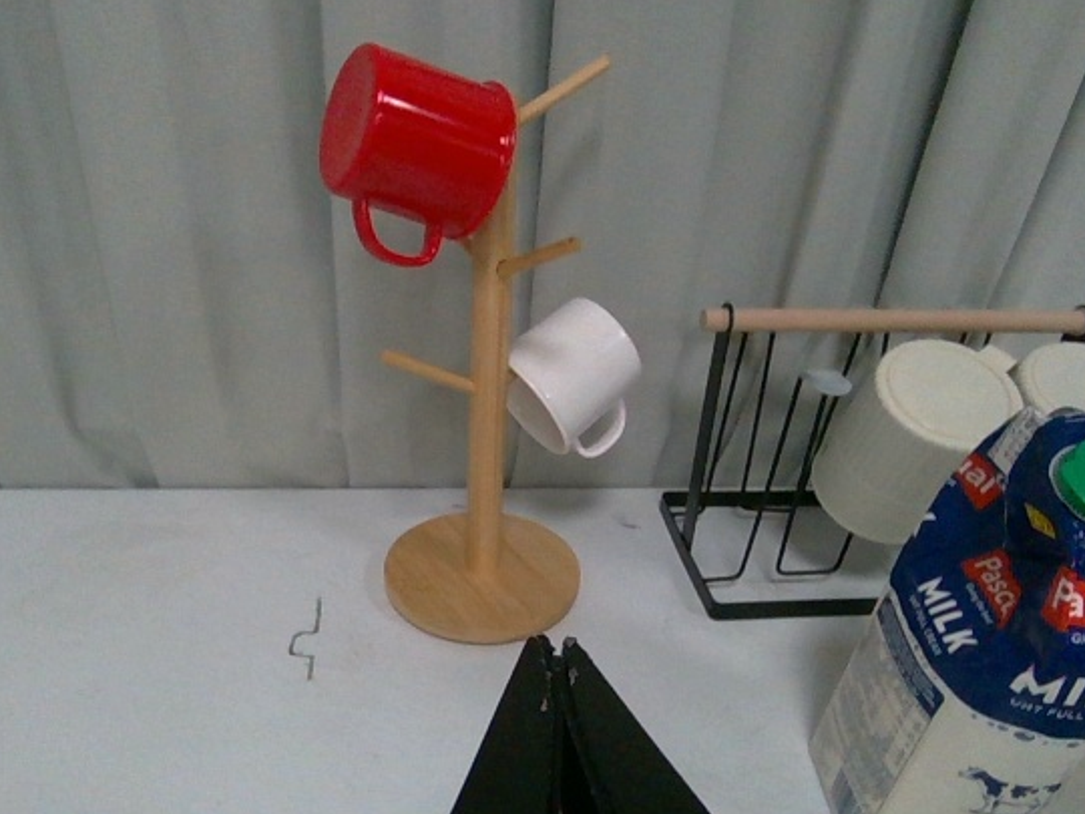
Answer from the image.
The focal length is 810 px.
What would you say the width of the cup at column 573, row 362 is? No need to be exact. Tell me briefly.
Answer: The real-world width of the cup at column 573, row 362 is close to 8 cm.
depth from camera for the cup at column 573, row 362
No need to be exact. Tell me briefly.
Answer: The cup at column 573, row 362 appears at a camera distance of 45 cm.
